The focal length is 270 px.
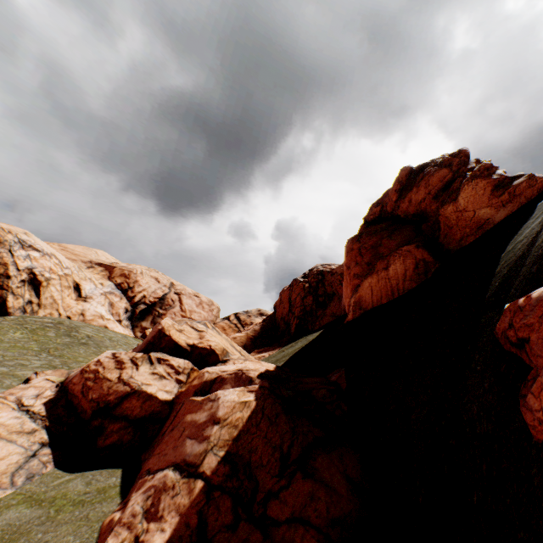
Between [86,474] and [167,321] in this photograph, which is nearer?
[86,474]

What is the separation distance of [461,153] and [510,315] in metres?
14.4

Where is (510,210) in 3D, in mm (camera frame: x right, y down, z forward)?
(10178, -2585, 11570)

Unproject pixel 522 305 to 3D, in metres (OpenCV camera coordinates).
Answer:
(4.75, 0.64, 5.15)

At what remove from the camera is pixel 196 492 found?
727cm

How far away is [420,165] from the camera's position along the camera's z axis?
59.5ft

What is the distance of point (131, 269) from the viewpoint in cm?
5697

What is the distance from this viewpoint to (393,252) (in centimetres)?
1655

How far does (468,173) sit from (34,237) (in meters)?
51.9

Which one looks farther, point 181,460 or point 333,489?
point 181,460

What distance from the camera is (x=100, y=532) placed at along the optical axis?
7488mm

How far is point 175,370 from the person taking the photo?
15.1 metres

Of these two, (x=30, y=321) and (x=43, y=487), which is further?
(x=30, y=321)

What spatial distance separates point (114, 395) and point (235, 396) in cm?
675

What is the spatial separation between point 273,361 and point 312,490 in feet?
56.8

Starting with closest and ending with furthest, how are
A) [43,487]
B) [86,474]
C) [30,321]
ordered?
[43,487]
[86,474]
[30,321]

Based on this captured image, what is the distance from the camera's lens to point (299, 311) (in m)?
36.0

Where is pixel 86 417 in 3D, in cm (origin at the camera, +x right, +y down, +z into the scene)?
(-873, 689, 1279)

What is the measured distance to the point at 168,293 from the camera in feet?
205

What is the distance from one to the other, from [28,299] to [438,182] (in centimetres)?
4569

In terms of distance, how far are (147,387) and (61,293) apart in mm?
36107

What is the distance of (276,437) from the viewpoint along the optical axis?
865cm

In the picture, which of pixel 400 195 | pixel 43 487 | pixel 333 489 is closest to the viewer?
pixel 333 489
